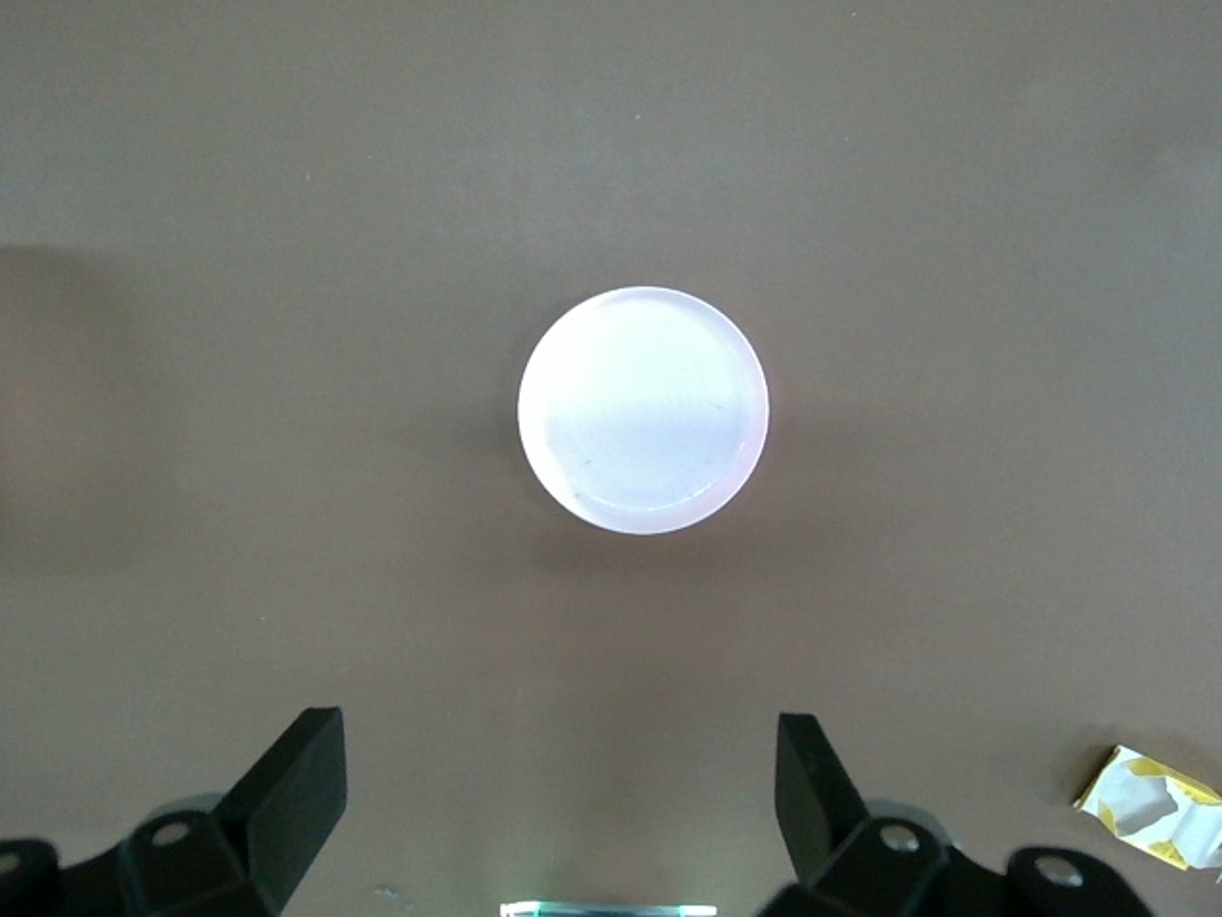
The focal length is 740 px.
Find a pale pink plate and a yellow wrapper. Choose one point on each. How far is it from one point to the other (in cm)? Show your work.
Pale pink plate: at (644, 411), depth ≈ 56.3 cm
Yellow wrapper: at (1148, 803), depth ≈ 60.9 cm
Gap across the image ≈ 53.0 cm
Depth gap = 60.9 − 56.3 = 4.6 cm
Distance = √(gap across the image² + depth gap²) = √(53.0² + 4.6²) = 53.2 cm
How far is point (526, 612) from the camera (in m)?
0.60
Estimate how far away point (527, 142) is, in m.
0.52
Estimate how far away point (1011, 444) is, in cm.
56.5
